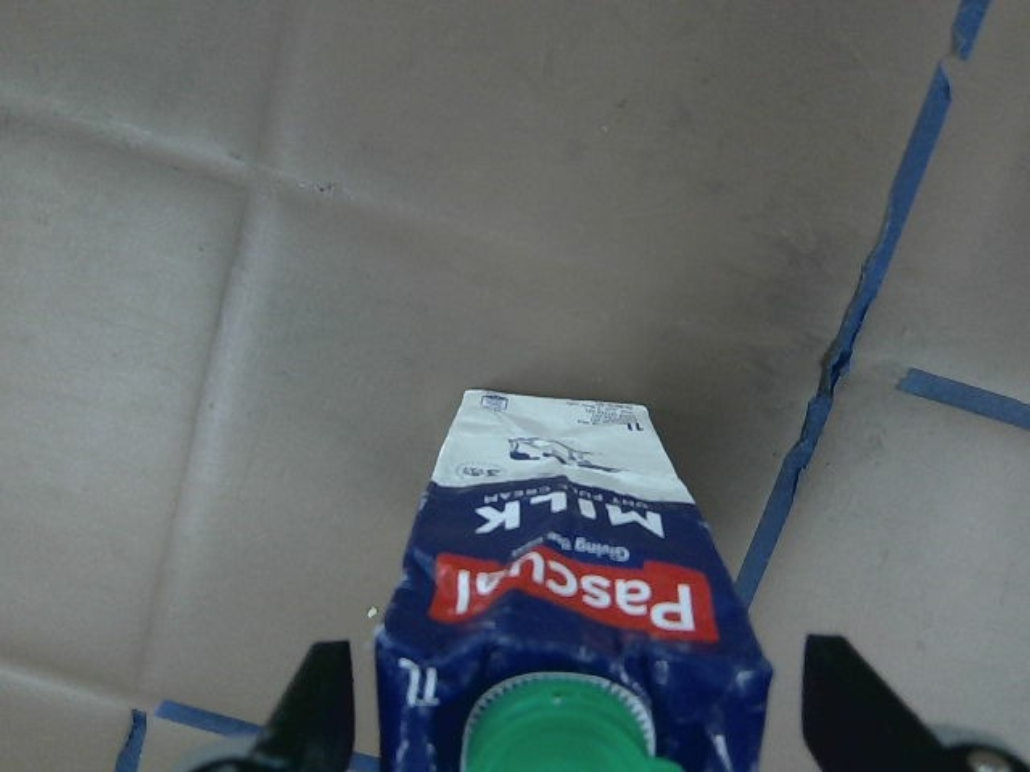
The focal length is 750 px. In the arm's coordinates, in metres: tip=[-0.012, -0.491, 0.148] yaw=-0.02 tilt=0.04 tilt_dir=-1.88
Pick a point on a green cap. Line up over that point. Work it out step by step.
Green cap: pixel (556, 724)
Spot straight below the gripper: (551, 471)
Gap right in the picture ≈ -0.005 m
Gap up in the picture ≈ 0.010 m (measured parallel to the ground, though from here the point appears below the landing spot)
Picture right, in the arm's axes = (cos(yaw), sin(yaw)) = (cos(-0.02), sin(-0.02)) = (1.000, -0.020)
Picture up, in the arm's axes = (-sin(yaw), cos(yaw)) = (0.020, 1.000)
Move = gap right · picture right + gap up · picture up = -0.005 · (1.000, -0.020) + 0.010 · (0.020, 1.000) = (-0.005, 0.010) m
Target = tip + move = (-0.012, -0.491) + (-0.005, 0.010) = (-0.017, -0.481) m
Distance to move = √((-0.005)² + 0.010²) = 0.011 m
Lined up before moving (within 0.02 m)? 0.011 < 0.02, so yes
